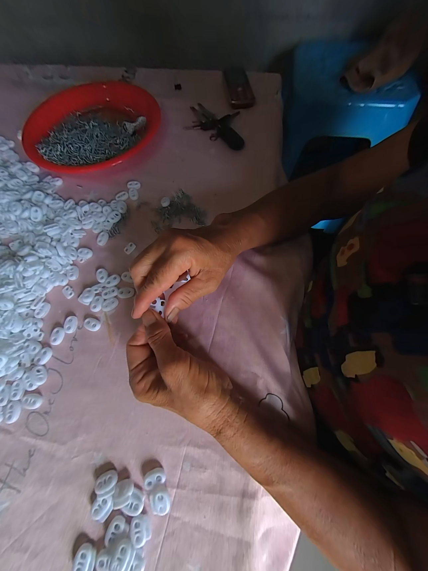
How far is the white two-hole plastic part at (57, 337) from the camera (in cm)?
25.3
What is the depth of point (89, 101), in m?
0.372
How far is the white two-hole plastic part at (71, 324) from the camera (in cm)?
25.8
